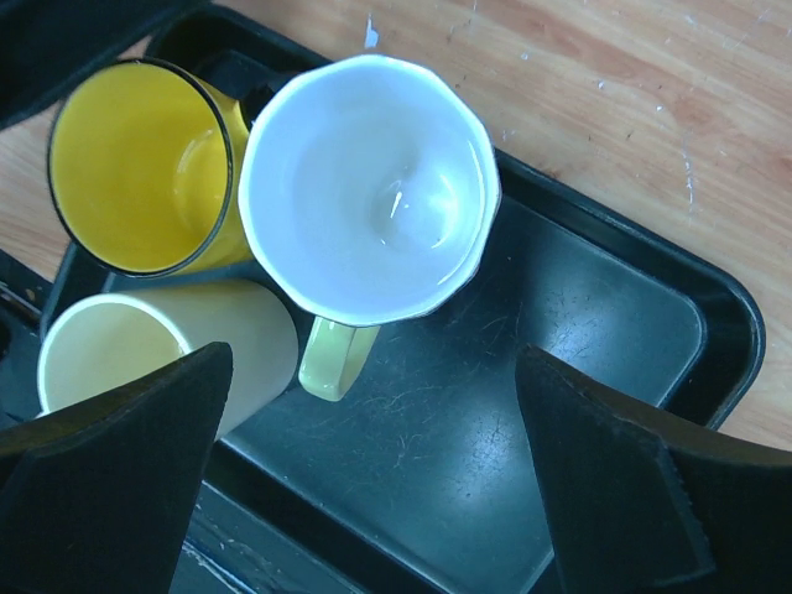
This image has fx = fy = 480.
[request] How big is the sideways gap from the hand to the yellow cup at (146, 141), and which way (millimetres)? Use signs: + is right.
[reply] -117
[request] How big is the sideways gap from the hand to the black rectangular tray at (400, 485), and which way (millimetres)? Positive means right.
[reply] 11
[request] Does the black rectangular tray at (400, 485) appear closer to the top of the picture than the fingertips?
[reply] no
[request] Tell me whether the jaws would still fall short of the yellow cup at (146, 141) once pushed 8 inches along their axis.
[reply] no
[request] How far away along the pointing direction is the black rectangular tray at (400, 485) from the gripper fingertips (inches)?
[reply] 0.5
